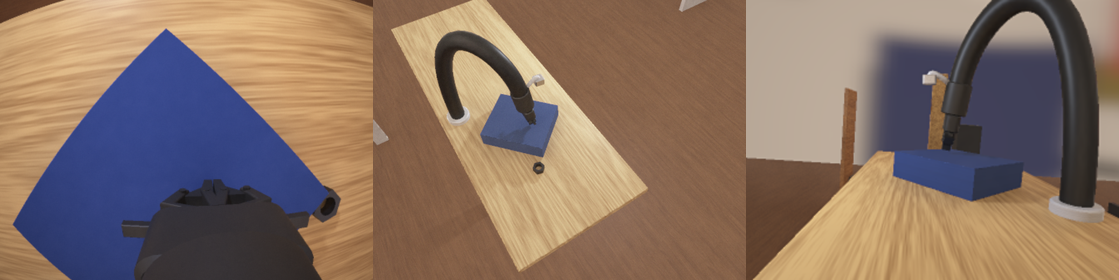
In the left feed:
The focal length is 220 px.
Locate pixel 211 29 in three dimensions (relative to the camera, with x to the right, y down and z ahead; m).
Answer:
(0.027, -0.122, 0.224)

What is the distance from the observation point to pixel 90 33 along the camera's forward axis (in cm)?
21.9

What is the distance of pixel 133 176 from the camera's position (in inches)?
6.69

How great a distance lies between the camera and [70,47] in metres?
0.219

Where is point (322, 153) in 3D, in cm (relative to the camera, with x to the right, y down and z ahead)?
(16.8, 1.7, 24.1)

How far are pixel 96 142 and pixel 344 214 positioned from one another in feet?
1.071

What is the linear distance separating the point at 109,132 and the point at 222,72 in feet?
0.442

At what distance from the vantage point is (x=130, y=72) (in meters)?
0.163

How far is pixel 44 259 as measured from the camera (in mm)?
241

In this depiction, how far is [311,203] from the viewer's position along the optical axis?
7.04 inches

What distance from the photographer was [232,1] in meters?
0.221

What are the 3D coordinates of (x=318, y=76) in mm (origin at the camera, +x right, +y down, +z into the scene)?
(162, -78, 233)

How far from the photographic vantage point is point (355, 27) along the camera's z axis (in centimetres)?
22.9

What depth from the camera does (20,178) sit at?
230mm
